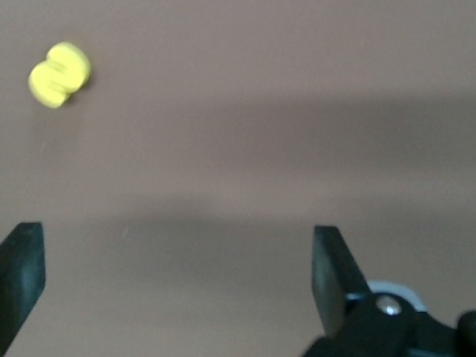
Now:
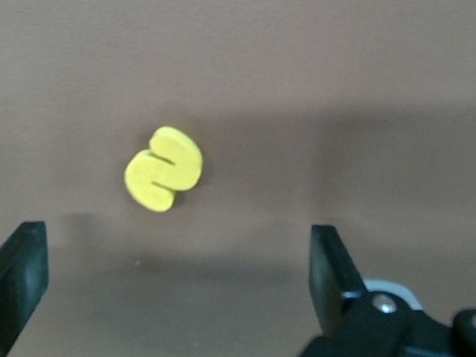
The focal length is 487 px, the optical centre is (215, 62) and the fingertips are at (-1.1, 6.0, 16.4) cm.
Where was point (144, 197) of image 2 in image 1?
[42, 96]
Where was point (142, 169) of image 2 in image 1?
[41, 75]
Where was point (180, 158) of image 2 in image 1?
[70, 64]
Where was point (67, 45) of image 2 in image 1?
out of view
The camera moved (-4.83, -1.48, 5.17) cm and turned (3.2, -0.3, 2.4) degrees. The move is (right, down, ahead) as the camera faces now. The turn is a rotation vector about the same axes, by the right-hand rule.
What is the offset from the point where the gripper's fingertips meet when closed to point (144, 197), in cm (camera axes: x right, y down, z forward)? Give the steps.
Same point in image 1: (42, 96)
Lens distortion: small
Without the rotation = (42, 96) rotated by (-3.2, 0.3, -2.4) degrees = (46, 131)
Disparity in x = 46 - 144 = -98 px
Pixels from centre = 46 - 215 = -169 px
Depth = (focal length × move right - pixels from centre × move ahead) / disparity = (487 × (-4.83) - (-169) × 5.17) / (-98) = (-2352.21 - (-873.73)) / (-98) = -1478.48 / (-98) = 15.1 cm
Right of the camera = (x - centre x) × depth / focal length = (144 - 215) × 15.1 / 487 = -2.2 cm
Down from the camera = (y - centre y) × depth / focal length = (197 - 62) × 15.1 / 487 = 4.2 cm
From the fingertips = (right, down, depth) - fingertips = (-2.2, 4.2, 15.1) - (-1.1, 6.0, 16.4) = (-1.1, -1.8, -1.3) cm
Is that point where the fingertips would close? no
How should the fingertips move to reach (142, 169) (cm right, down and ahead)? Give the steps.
Same point in image 1: (41, 75)
Lens distortion: small
Without the rotation = (41, 75) rotated by (-3.2, 0.3, -2.4) degrees = (45, 109)
Disparity in x = 45 - 142 = -97 px
Pixels from centre = 45 - 215 = -170 px
Depth = (focal length × move right - pixels from centre × move ahead) / disparity = (487 × (-4.83) - (-170) × 5.17) / (-97) = (-2352.21 - (-878.9)) / (-97) = -1473.31 / (-97) = 15.2 cm
Right of the camera = (x - centre x) × depth / focal length = (142 - 215) × 15.2 / 487 = -2.3 cm
Down from the camera = (y - centre y) × depth / focal length = (169 - 62) × 15.2 / 487 = 3.3 cm
From the fingertips = (right, down, depth) - fingertips = (-2.3, 3.3, 15.2) - (-1.1, 6.0, 16.4) = (-1.2, -2.7, -1.2) cm
Is that point where the fingertips would close? no
